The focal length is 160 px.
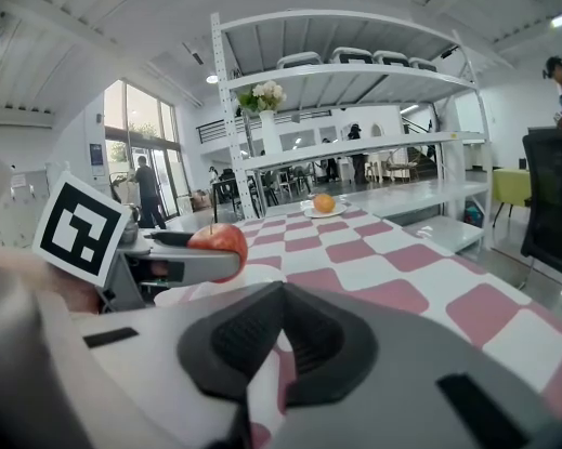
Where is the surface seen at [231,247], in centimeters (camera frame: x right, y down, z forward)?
(-5.9, 2.7, 19.1)

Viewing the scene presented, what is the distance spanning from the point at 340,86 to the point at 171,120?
257.69 inches

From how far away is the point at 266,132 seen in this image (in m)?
0.750

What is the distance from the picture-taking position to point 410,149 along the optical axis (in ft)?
9.344

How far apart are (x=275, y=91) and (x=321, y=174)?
4.585 meters

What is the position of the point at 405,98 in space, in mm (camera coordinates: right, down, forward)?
(1134, -1115, 994)

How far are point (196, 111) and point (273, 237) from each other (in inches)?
273.97

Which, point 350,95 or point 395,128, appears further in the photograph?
point 395,128

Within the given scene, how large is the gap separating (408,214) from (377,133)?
2884 mm

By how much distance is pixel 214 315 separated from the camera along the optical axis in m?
0.067

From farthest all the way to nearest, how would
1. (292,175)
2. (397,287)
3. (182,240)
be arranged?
(292,175) → (182,240) → (397,287)

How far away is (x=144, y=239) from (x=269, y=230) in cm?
39.1

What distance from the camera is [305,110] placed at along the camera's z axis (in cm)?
113.0

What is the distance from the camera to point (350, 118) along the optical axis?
13.170 feet

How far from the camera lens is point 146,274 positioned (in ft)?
0.428

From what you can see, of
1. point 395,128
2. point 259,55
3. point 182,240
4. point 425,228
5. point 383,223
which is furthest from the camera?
point 395,128

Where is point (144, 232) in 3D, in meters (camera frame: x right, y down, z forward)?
(-0.182, 0.015, 0.186)

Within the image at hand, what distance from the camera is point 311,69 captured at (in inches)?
23.03

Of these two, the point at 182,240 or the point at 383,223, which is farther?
the point at 383,223

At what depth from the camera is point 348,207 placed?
57.0cm

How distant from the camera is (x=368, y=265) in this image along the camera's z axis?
0.239 m

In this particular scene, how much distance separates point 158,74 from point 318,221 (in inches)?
241.22
